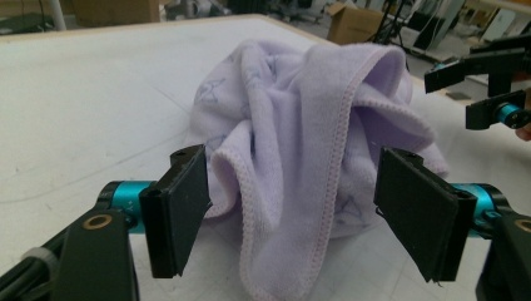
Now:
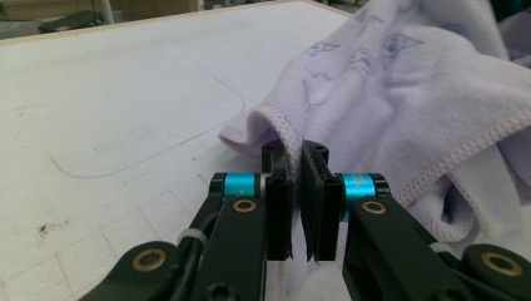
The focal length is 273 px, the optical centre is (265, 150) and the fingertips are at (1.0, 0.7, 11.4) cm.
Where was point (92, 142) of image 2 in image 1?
[14, 162]
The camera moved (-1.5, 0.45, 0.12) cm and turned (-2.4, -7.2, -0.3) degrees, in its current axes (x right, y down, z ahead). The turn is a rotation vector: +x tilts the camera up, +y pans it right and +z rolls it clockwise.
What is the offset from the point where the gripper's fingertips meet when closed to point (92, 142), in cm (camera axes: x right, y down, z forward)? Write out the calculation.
Match in image 1: (14, 162)
Lens distortion: small
Without the rotation = (14, 162) rotated by (2.4, 7.2, 0.3) degrees = (71, 149)
Shift in x = 71 − 92 = -21 px
Pixels from centre = 71 − 265 = -194 px
Depth = (focal length × move right − pixels from centre × move ahead) / shift = (273 × (-1.5) − (-194) × 0.12) / (-21) = (-409.5 − (-23.28)) / (-21) = -386.22 / (-21) = 18.4 cm
Right of the camera ≈ -11.8 cm
Down from the camera ≈ -0.6 cm
From the fingertips = (right, down, depth) − fingertips = (-11.8, -0.6, 18.4) − (1.0, 0.7, 11.4) = (-12.8, -1.3, 7.0) cm
Between the fingers? no
